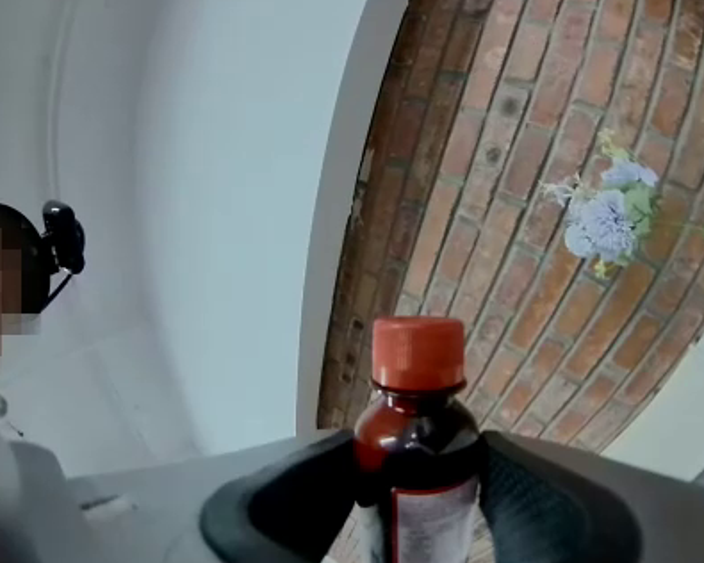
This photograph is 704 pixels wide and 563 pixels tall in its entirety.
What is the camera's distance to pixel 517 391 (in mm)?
442

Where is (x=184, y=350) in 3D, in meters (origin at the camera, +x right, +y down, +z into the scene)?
(-0.900, 0.344, 1.356)

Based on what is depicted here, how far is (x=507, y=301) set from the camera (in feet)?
1.399

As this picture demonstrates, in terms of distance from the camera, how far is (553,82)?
0.294 metres

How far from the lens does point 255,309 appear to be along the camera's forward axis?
27.63 inches

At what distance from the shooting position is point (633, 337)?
0.924 feet

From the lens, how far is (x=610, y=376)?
31.4cm

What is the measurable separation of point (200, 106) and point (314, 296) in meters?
0.676

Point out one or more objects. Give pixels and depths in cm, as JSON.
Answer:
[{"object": "bottle", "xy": [421, 460], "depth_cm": 6.8}]

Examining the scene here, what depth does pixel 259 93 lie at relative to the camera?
1.706 ft

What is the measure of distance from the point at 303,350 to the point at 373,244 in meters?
0.301

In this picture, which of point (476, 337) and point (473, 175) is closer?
point (473, 175)

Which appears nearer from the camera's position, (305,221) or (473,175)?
(473,175)

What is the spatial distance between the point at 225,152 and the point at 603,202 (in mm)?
768

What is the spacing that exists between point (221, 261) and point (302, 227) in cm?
37.8

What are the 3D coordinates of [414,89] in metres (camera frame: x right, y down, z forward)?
(0.102, -0.371, 0.452)

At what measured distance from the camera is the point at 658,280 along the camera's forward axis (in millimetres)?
244

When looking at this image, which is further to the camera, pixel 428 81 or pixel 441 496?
pixel 428 81
